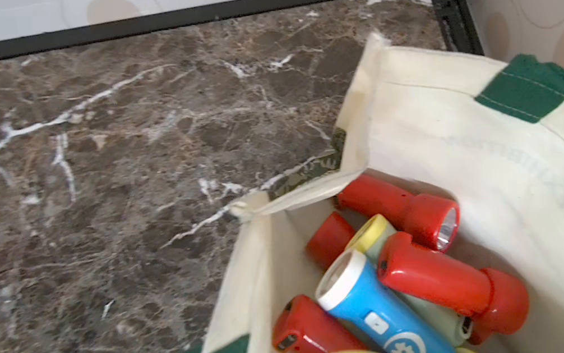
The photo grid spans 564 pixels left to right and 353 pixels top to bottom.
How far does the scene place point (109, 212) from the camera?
0.413 m

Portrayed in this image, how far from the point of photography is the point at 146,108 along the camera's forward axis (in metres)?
0.435

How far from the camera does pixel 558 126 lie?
18.2cm

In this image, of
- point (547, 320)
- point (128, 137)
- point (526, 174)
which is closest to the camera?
point (526, 174)

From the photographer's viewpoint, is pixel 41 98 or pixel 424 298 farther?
pixel 41 98

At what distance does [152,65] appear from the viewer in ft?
1.462

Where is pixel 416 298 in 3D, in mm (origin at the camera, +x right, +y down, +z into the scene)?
(108, 91, 285)

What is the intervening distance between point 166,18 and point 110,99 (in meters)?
0.112

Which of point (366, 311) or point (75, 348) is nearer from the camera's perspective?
point (366, 311)

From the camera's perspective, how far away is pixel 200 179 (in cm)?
41.2

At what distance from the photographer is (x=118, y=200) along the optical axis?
1.362 feet

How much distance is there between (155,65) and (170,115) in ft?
0.192

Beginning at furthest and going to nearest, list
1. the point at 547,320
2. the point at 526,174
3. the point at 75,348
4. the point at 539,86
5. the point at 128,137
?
the point at 128,137, the point at 75,348, the point at 547,320, the point at 526,174, the point at 539,86

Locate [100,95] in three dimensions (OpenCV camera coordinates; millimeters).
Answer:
(-186, -81, 443)

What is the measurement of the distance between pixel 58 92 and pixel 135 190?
0.132 metres

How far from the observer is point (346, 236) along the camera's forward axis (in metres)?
0.344

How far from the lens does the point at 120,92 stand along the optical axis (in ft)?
1.448

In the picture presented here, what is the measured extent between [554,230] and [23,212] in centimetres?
46.8

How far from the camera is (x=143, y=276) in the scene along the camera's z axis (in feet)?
1.296

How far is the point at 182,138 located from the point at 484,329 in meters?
0.340

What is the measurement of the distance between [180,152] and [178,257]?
0.100 m

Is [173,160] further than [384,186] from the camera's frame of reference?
Yes

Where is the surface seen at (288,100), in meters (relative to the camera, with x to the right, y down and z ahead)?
(0.010, -0.078, 0.422)
